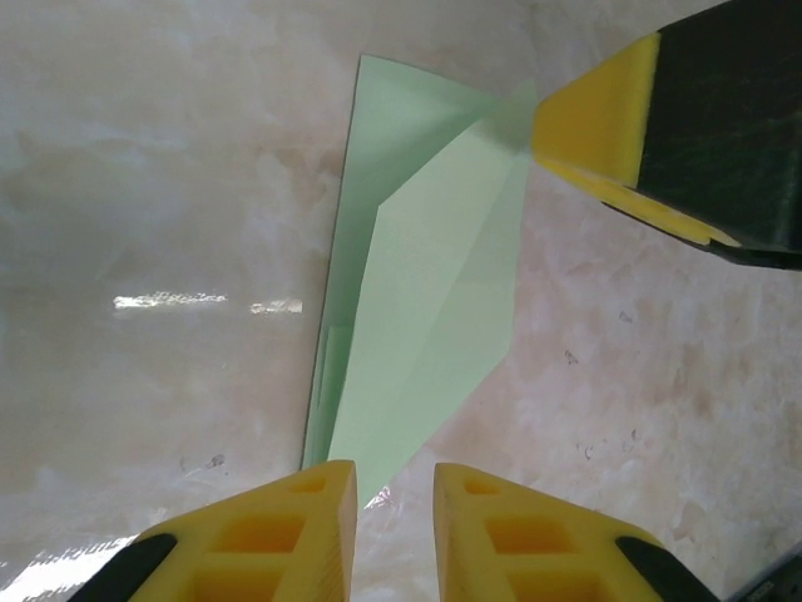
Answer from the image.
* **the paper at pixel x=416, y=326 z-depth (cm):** 19.8
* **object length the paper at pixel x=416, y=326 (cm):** 16.1
